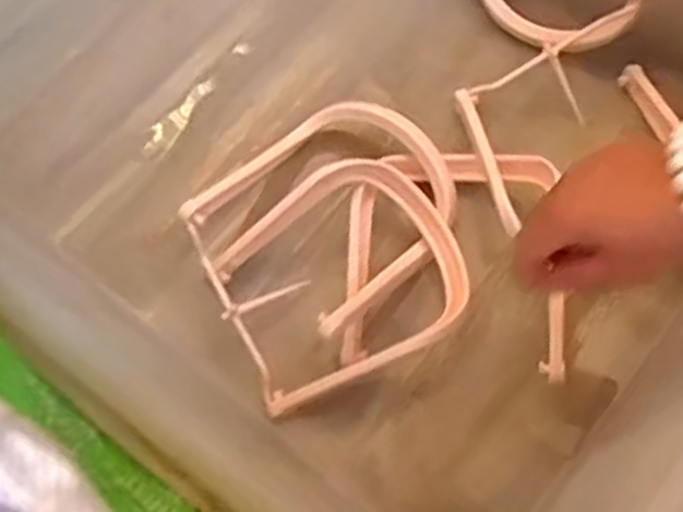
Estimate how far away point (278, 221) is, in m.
0.601
